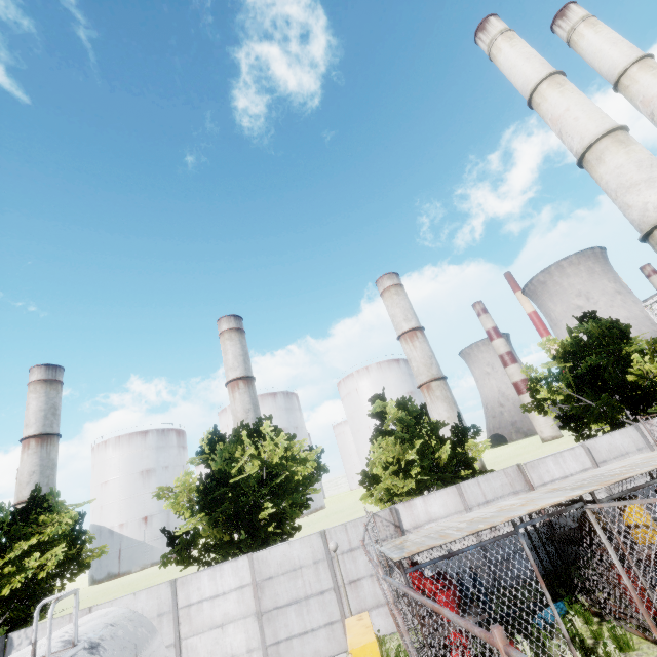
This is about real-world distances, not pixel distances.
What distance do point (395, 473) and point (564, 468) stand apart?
694 centimetres

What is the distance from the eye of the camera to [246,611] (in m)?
11.9

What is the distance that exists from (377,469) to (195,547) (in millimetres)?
9338

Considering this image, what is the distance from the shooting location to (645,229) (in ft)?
58.2

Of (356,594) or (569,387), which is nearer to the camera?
(356,594)

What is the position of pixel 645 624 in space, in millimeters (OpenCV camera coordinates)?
(7242, 6772, 7512)

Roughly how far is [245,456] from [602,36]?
3753cm

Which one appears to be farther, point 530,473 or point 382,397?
point 382,397

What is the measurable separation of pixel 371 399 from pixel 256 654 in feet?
37.5

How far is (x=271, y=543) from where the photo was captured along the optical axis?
652 inches

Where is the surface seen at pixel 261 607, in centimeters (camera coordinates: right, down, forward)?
(-243, 1009, 1189)

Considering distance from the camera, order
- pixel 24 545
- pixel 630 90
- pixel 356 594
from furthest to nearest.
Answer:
pixel 630 90 > pixel 24 545 > pixel 356 594

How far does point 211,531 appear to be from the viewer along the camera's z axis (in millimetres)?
14328

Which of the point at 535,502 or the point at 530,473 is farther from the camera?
the point at 530,473

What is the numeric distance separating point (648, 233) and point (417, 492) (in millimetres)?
18348

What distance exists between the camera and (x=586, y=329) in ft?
63.2

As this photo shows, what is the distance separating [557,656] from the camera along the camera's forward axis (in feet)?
26.3

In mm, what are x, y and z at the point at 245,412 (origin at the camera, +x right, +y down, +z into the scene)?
(-15141, 15329, 60188)

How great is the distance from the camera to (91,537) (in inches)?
687

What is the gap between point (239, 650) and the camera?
37.6 ft

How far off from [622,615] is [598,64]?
111 feet

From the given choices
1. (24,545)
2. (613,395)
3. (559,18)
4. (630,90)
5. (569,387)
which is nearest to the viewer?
(24,545)

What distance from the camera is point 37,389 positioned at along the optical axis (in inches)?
2489
